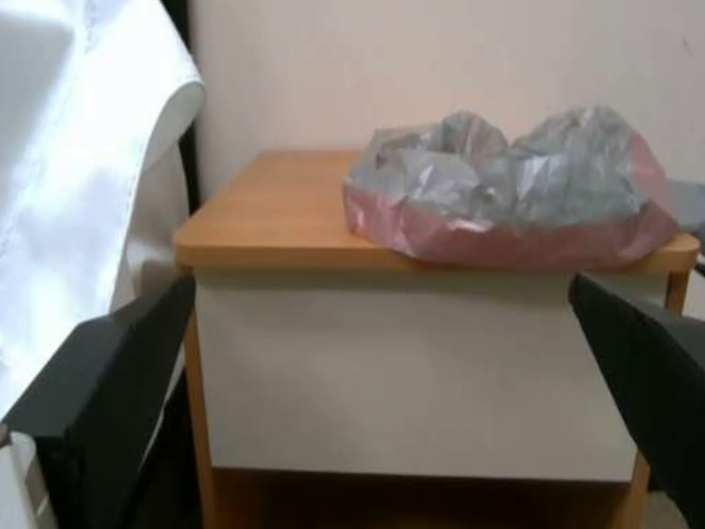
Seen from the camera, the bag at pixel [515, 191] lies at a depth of 28.3 centimeters.
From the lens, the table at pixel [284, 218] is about 37.7 centimeters away.
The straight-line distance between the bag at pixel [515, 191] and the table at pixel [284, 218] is 18.3 centimeters.
